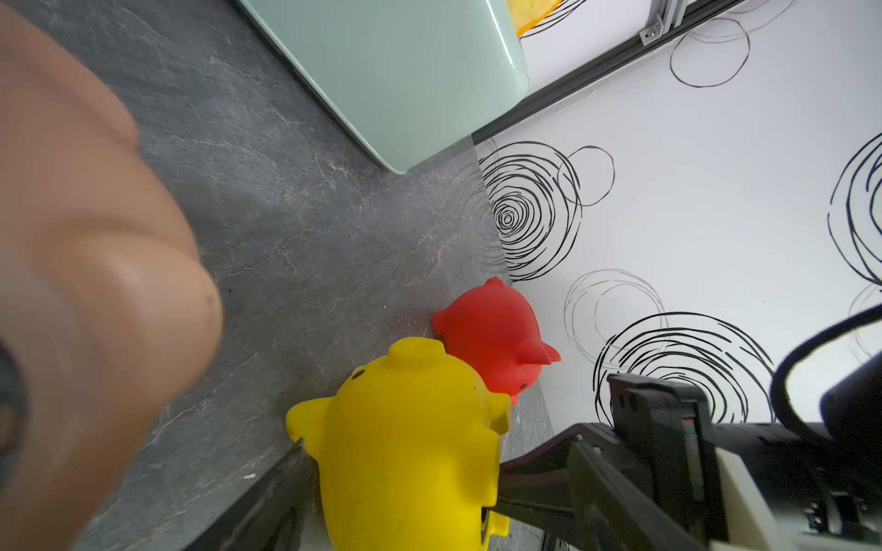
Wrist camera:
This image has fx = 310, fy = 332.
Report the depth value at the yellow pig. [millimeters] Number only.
134
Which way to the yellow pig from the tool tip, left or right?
left
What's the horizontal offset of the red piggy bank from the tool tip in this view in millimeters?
right by 49
